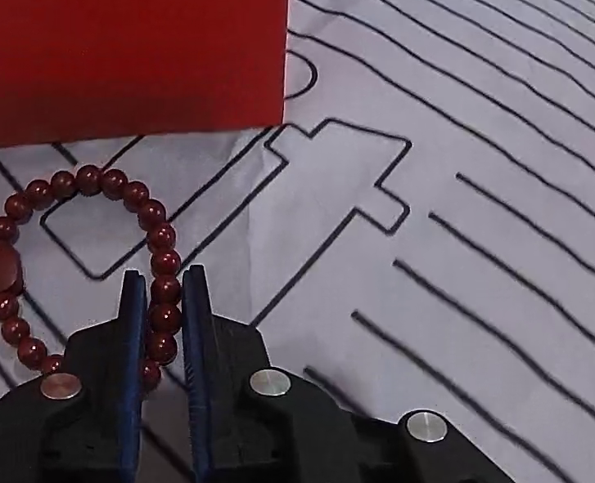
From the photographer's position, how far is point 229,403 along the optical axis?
0.081 meters

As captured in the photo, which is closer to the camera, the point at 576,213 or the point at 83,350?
the point at 83,350

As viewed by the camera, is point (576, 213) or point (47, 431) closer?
point (47, 431)

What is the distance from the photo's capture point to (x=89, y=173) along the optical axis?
0.136 m

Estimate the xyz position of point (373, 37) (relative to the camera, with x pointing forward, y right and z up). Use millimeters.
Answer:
(176, 31, 73)

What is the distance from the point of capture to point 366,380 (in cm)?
12.1

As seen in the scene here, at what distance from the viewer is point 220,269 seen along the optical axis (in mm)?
131

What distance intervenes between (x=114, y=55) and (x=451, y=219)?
10.3cm

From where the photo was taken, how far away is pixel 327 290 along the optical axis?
131 millimetres

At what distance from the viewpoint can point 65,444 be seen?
0.222 ft

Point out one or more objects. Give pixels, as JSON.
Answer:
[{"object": "dark red bead bracelet", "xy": [81, 182]}]

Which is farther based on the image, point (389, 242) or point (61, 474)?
point (389, 242)

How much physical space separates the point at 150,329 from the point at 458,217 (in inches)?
3.56

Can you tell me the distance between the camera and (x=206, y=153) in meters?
0.147

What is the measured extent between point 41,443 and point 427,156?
0.426 feet

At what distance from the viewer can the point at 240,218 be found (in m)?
0.139

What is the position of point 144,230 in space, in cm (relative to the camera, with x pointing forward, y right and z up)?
(13.4, -4.2, 0.3)

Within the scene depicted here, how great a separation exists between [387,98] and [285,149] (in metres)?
0.041
